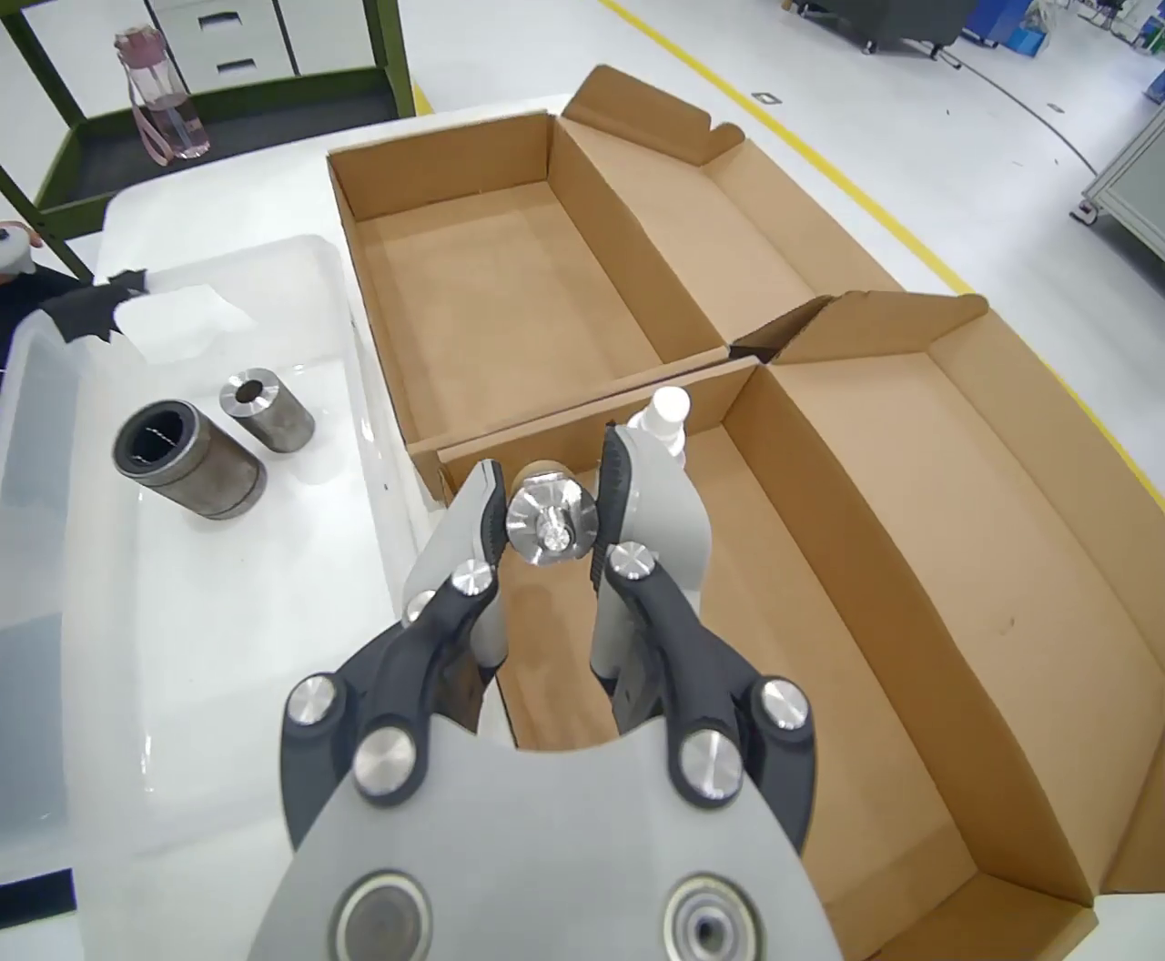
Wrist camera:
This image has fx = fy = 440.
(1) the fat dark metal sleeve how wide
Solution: roughly 5.1 centimeters
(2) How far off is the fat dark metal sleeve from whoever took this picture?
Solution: roughly 23.5 centimeters
